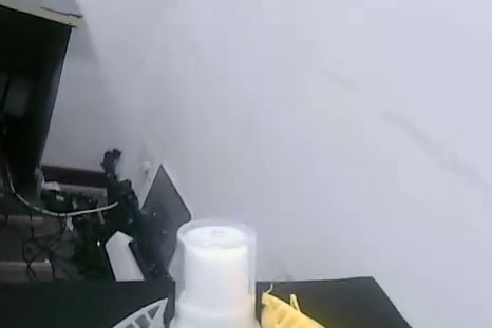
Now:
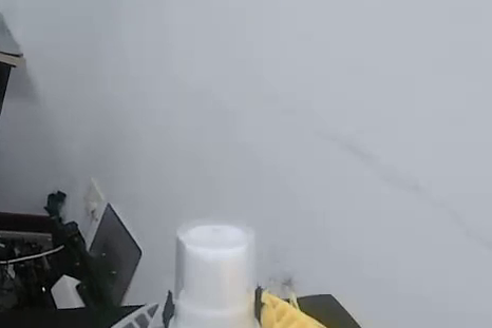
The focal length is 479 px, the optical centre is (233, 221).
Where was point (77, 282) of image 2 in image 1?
[130, 239]
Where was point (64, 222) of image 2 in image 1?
[119, 179]
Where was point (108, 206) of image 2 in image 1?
[160, 167]
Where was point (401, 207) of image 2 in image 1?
[452, 196]
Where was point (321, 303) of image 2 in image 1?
[359, 287]
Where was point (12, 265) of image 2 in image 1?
[70, 218]
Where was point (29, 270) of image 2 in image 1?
[85, 224]
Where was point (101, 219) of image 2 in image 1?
[154, 180]
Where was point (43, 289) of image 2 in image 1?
[98, 243]
